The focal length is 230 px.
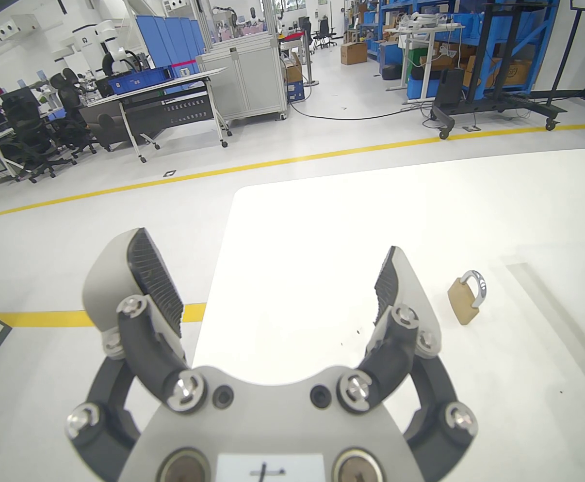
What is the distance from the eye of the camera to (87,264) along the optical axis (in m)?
1.503

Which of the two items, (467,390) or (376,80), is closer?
(467,390)

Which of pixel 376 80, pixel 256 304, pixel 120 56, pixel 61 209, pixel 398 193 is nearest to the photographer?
pixel 256 304

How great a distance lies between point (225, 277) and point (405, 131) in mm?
2413

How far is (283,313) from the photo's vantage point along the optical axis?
31.2 centimetres

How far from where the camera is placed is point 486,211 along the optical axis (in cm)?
39.2

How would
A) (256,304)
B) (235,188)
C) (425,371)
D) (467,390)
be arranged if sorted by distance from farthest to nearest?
(235,188), (256,304), (467,390), (425,371)

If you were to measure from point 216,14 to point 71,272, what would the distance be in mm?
3114

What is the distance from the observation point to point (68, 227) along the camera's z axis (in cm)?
187.7

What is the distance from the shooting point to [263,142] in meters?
2.471

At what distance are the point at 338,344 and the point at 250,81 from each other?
3.160 m

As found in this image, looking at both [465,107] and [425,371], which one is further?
[465,107]

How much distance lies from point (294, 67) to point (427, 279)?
3.794 m

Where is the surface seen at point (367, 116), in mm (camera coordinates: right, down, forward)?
(837, -1376, 2567)

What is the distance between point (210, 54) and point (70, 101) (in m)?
2.237

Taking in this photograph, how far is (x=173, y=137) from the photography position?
119.28 inches

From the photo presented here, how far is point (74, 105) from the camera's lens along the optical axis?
2863 millimetres

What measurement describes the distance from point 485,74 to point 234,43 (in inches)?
102.43

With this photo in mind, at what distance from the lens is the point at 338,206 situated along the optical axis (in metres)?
0.446

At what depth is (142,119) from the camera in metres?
2.477

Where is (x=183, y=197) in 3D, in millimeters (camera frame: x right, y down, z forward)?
(-927, -368, 1905)

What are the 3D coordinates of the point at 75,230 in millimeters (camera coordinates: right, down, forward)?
(-1883, -91, 1826)

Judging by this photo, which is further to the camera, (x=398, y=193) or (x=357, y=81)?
(x=357, y=81)
